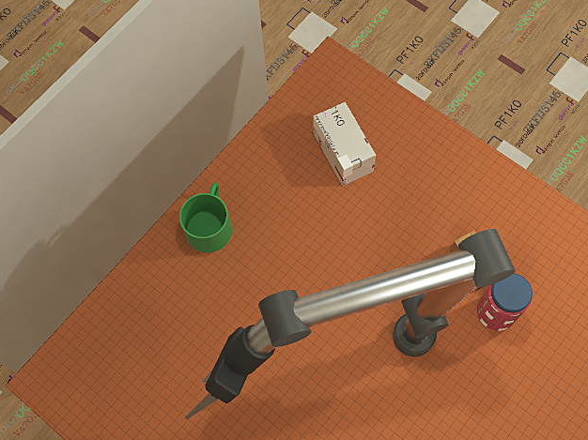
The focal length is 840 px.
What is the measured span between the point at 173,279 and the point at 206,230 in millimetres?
114

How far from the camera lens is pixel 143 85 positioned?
1.713 meters

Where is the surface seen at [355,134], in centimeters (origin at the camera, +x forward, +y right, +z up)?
(161.7, 11.8, 16.4)

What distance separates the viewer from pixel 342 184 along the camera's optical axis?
1.657 meters

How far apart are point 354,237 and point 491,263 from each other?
0.493 meters

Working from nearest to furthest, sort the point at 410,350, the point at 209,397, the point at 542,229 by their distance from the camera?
the point at 209,397 < the point at 410,350 < the point at 542,229

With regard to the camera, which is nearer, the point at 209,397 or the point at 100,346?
the point at 209,397

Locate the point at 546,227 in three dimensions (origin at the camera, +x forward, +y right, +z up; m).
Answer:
(1.624, 0.487, -0.015)

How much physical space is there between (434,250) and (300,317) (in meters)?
0.502

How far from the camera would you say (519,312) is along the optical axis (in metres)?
1.443

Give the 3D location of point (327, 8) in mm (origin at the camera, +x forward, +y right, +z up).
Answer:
(2660, 105, 668)

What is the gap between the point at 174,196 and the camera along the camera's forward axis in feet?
7.229

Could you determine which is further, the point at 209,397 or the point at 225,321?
the point at 225,321

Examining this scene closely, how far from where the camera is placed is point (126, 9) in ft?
8.777

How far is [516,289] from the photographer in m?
1.439

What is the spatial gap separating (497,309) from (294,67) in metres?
1.346

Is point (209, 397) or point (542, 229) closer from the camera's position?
point (209, 397)

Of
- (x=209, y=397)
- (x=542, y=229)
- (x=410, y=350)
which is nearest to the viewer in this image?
(x=209, y=397)

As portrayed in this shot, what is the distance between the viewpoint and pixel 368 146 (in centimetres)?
160.7

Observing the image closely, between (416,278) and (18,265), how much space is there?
3.073 ft

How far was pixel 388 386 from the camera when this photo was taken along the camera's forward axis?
152.3cm

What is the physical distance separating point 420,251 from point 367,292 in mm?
453

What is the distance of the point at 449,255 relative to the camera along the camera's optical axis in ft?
3.885
